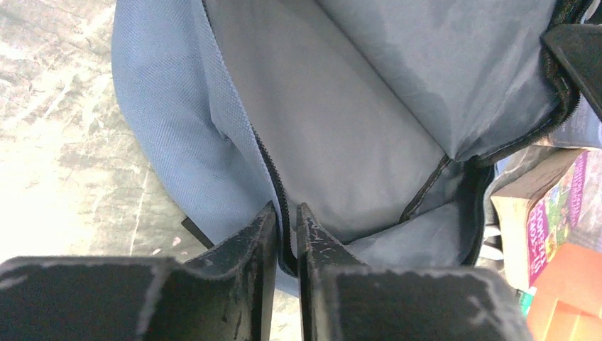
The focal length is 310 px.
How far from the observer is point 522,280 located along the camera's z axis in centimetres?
38.2

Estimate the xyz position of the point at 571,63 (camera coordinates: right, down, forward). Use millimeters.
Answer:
(193, -77, 215)

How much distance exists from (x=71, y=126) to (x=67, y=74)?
0.027 m

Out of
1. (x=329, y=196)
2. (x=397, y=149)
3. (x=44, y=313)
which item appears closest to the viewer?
(x=44, y=313)

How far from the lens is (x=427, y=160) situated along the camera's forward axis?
0.925ft

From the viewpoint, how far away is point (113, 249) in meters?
0.181

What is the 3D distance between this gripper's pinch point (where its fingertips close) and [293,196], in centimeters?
7.7

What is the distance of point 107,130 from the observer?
17.0cm

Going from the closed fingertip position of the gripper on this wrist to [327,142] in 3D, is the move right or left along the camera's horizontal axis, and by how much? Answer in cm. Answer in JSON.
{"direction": "right", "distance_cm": 2.7}

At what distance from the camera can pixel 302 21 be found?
20.9cm

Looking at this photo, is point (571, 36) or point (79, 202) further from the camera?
point (571, 36)

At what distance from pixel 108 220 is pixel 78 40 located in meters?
0.099

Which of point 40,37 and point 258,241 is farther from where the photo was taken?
point 40,37

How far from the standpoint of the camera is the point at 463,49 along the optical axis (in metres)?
0.228

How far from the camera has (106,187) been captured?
0.174 m

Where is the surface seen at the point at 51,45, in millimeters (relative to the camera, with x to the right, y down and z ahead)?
(-125, -64, 152)

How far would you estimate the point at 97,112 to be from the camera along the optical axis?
0.167 meters

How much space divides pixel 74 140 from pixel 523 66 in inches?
12.17

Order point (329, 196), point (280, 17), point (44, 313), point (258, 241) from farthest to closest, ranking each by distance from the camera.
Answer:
point (329, 196)
point (280, 17)
point (258, 241)
point (44, 313)

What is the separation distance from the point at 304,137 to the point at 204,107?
0.081 m

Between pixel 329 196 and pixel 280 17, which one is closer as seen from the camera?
pixel 280 17

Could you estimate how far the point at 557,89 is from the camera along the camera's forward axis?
0.234 metres

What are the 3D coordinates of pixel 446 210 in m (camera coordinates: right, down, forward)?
(0.139, 0.036, 0.291)

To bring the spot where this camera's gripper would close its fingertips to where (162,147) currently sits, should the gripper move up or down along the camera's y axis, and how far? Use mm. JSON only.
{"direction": "up", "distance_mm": 31}

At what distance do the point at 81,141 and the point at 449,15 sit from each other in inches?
9.89

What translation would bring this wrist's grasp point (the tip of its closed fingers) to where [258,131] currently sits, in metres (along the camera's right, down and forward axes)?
(-0.022, -0.045, 0.057)

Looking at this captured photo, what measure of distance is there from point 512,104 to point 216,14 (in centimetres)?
23.4
